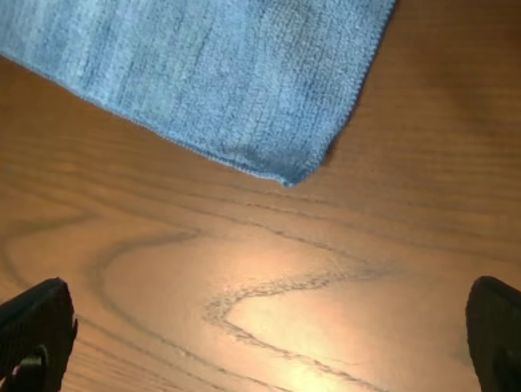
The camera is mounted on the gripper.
Measured along the approach axis, the fingertips are short of the blue cloth seen at [201, 20] by 202 millimetres.
Before approaching the blue cloth seen at [201, 20], the arm must first move 39 millimetres left and 36 millimetres up.
